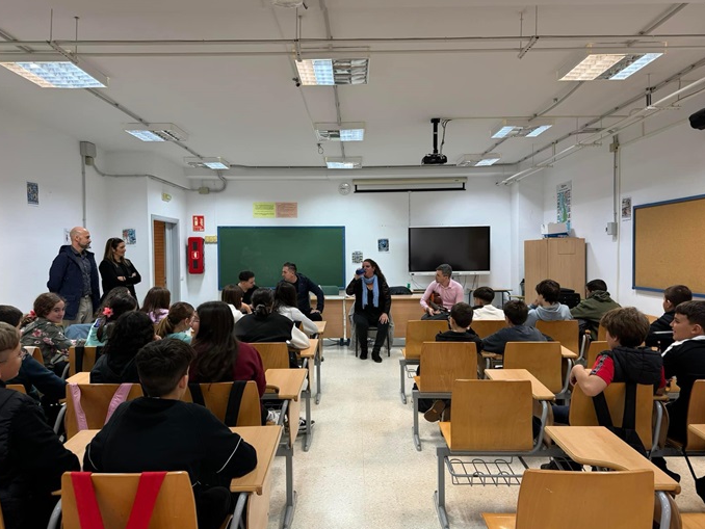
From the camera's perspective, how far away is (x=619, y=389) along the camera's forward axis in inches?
85.0

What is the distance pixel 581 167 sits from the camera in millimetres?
6921

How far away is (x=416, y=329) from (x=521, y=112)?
3.06 meters

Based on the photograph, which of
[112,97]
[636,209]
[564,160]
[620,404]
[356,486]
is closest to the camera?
[620,404]

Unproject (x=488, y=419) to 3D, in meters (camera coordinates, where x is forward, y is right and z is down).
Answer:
(2.20, 0.70, 0.80)

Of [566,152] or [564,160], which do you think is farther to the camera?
[564,160]

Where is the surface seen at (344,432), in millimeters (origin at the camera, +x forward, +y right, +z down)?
(3512, -65, 1385)

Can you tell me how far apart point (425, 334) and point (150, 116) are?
4193 millimetres

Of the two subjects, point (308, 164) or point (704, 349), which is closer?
point (704, 349)

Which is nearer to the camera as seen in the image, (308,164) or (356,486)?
(356,486)

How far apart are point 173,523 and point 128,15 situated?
3.17m

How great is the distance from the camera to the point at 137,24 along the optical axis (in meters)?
3.09

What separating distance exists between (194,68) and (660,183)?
5.25 m

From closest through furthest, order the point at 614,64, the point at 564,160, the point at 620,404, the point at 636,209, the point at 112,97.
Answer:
the point at 620,404, the point at 614,64, the point at 112,97, the point at 636,209, the point at 564,160

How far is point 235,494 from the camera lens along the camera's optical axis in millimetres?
1647

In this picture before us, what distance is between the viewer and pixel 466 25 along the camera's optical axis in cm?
319

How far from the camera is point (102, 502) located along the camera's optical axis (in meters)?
1.19

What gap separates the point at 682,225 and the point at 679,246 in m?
0.24

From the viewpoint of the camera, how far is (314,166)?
8.40 m

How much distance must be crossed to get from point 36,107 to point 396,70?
13.1 ft

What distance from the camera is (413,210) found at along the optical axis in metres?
8.68

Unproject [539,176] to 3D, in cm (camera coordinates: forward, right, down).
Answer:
(846, 368, -174)

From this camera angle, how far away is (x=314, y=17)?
3031mm
